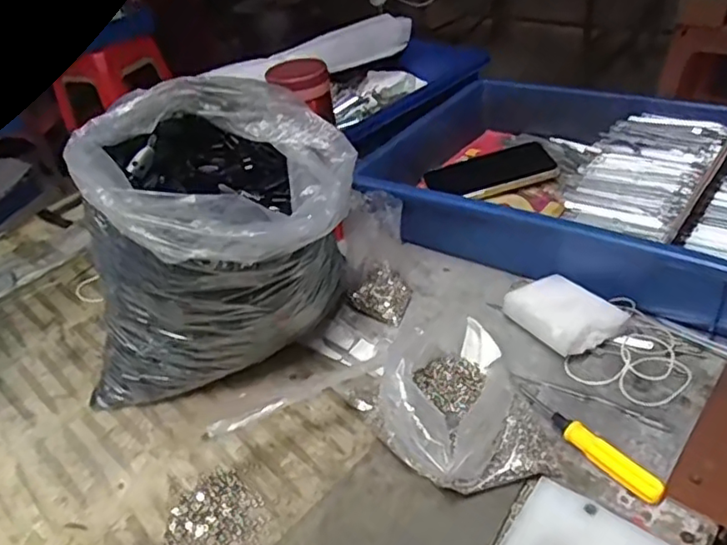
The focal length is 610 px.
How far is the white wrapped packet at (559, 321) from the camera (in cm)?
51.5
